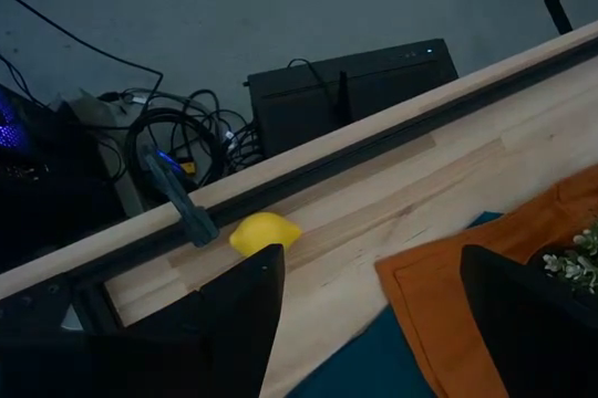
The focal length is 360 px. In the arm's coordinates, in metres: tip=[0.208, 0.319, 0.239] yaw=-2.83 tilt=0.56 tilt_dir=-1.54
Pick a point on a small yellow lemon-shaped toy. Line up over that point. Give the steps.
Small yellow lemon-shaped toy: at (265, 230)
Going straight down, the gripper lands at: (311, 268)
Gap right in the picture ≈ -0.043 m
Gap up in the picture ≈ 0.033 m
Picture right, in the arm's axes = (cos(yaw), sin(yaw)) = (cos(-2.83), sin(-2.83)) = (-0.952, -0.307)
Picture up, in the arm's axes = (-sin(yaw), cos(yaw)) = (0.307, -0.952)
Move = gap right · picture right + gap up · picture up = -0.043 · (-0.952, -0.307) + 0.033 · (0.307, -0.952) = (0.051, -0.018) m
Goal = tip + move = (0.208, 0.319) + (0.051, -0.018) = (0.259, 0.301) m
Length of the move = √(0.051² + (-0.018)²) = 0.054 m
Lined up before moving (within 0.02 m)? 0.054 ≥ 0.02, so no
